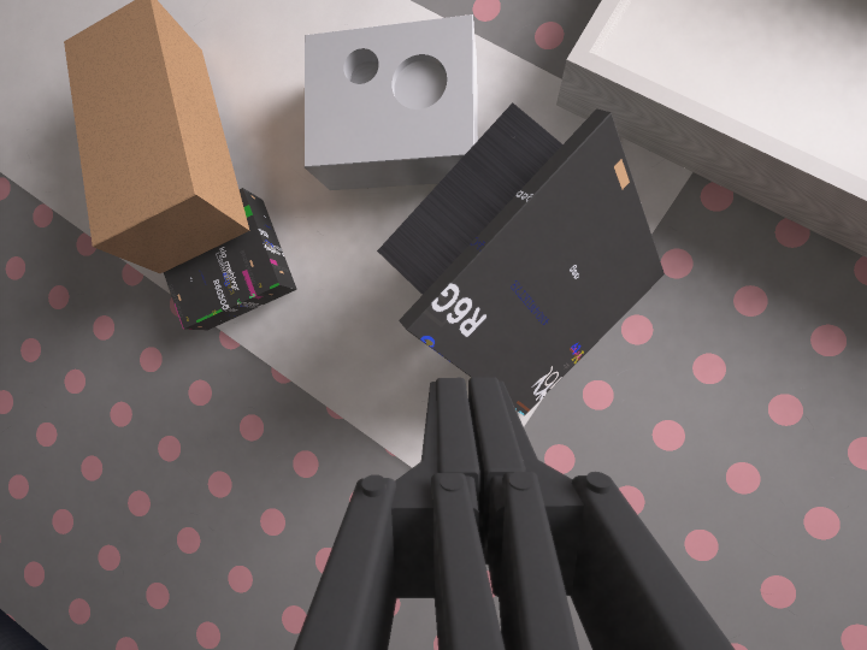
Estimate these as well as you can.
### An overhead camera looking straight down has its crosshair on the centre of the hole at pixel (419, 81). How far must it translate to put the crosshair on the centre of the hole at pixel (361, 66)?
Roughly 4 centimetres

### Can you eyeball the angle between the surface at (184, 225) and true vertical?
Roughly 11 deg

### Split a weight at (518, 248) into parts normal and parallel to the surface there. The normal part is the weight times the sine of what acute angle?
Roughly 37 deg

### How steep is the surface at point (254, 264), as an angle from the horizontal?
Roughly 0 deg

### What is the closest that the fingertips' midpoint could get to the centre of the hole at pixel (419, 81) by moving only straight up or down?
Roughly 18 centimetres

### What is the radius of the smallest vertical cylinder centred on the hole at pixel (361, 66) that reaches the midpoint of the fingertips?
Roughly 20 centimetres

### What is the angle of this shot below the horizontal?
Roughly 81 deg

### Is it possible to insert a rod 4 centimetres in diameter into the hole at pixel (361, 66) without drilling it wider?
No

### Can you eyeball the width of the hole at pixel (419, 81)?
Roughly 3 centimetres

